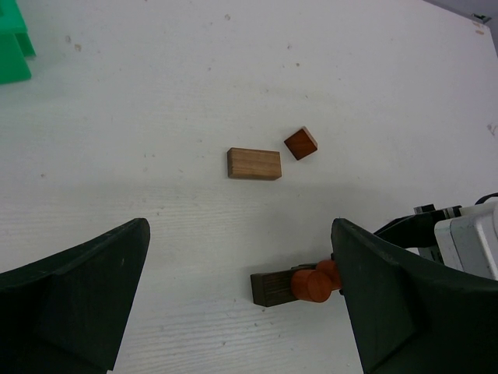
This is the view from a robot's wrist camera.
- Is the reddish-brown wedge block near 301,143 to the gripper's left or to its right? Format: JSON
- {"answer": "right"}
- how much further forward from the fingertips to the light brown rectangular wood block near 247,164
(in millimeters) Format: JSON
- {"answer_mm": 160}
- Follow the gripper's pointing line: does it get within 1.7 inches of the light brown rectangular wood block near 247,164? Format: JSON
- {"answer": false}
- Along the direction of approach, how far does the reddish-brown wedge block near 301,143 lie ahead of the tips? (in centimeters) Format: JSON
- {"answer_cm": 20.1}
